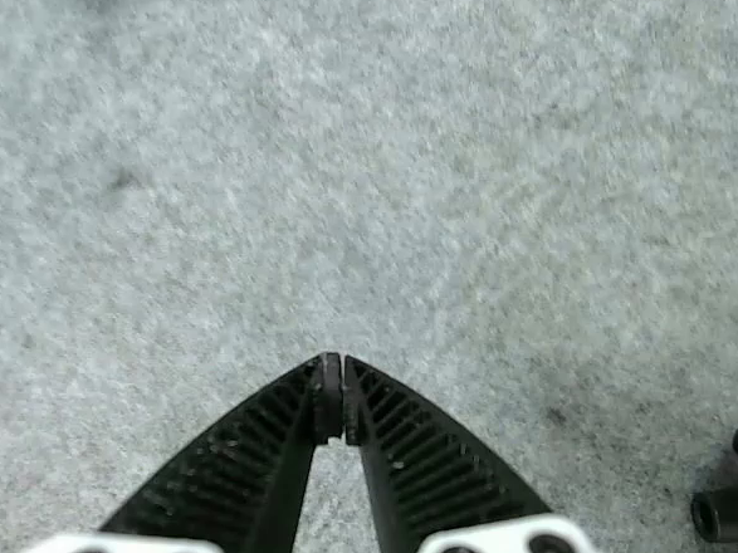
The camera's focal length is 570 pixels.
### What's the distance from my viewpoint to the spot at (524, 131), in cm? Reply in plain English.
Measured from the camera, the spot at (524, 131) is 24.2 centimetres away.

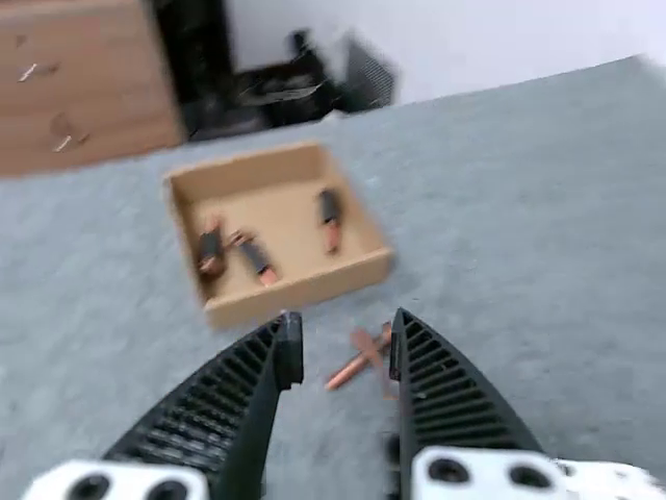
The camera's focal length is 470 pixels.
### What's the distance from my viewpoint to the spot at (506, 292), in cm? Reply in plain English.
Measured from the camera, the spot at (506, 292) is 39.5 centimetres away.

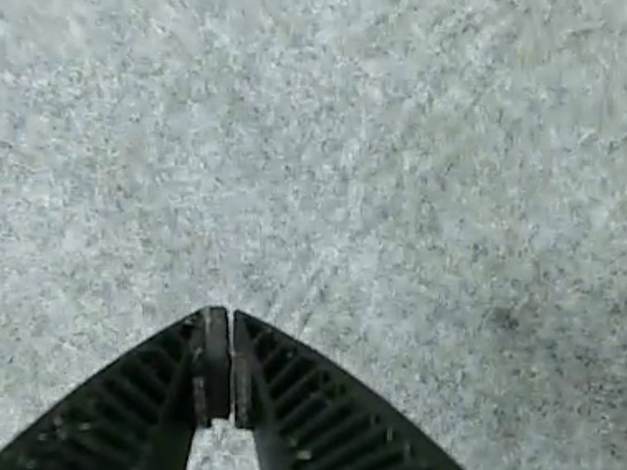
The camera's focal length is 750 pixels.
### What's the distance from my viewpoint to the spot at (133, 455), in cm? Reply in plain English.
Measured from the camera, the spot at (133, 455) is 9.6 centimetres away.

